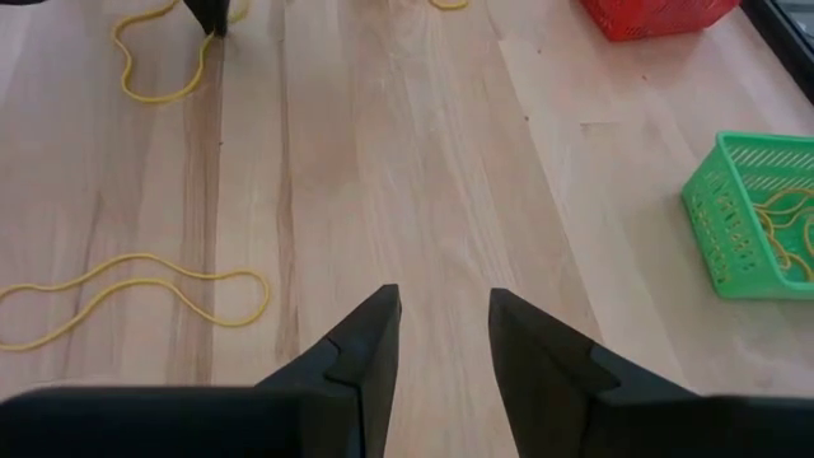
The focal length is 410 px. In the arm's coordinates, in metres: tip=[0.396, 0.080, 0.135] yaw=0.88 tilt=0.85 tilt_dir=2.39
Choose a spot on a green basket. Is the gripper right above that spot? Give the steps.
Green basket: at (756, 164)
Where the gripper would land: (410, 381)
Offset right in the image: about 0.254 m
Offset up in the image: about 0.151 m
Image right, in the arm's axes = (cos(yaw), sin(yaw)) = (cos(0.88), sin(0.88)) = (0.637, 0.771)
Image up, in the arm's axes = (-sin(yaw), cos(yaw)) = (-0.771, 0.637)
Move = offset right * image right + offset up * image up = 0.254 * (0.637, 0.771) + 0.151 * (-0.771, 0.637) = (0.045, 0.292) m
New position = tip + move = (0.396, 0.080) + (0.045, 0.292) = (0.441, 0.372) m
Distance to move = sqrt(0.045^2 + 0.292^2) = 0.295 m
Lined up (within 0.02 m)? 0.295 >= 0.02, so no
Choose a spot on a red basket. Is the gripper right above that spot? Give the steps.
Red basket: at (631, 19)
Where the gripper would land: (410, 381)
Offset right in the image: about 0.198 m
Offset up in the image: about 0.310 m
Image right, in the arm's axes = (cos(yaw), sin(yaw)) = (cos(0.88), sin(0.88)) = (0.637, 0.771)
Image up, in the arm's axes = (-sin(yaw), cos(yaw)) = (-0.771, 0.637)
Move = offset right * image right + offset up * image up = 0.198 * (0.637, 0.771) + 0.310 * (-0.771, 0.637) = (-0.113, 0.350) m
New position = tip + move = (0.396, 0.080) + (-0.113, 0.350) = (0.283, 0.430) m
Distance to move = sqrt((-0.113)^2 + 0.350^2) = 0.368 m
Lined up (within 0.02 m)? 0.368 >= 0.02, so no
